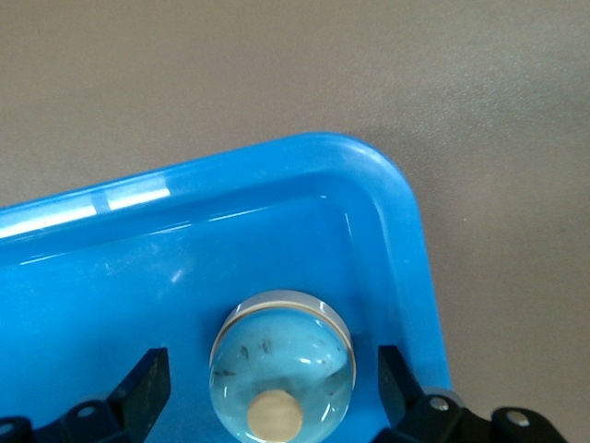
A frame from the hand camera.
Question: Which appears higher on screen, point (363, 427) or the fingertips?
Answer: The fingertips are higher in the image.

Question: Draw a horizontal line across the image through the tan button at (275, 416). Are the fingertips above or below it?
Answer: In the image, the fingertips are above the tan button at (275, 416).

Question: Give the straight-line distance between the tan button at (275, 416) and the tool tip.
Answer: The gap is 4.0 centimeters.

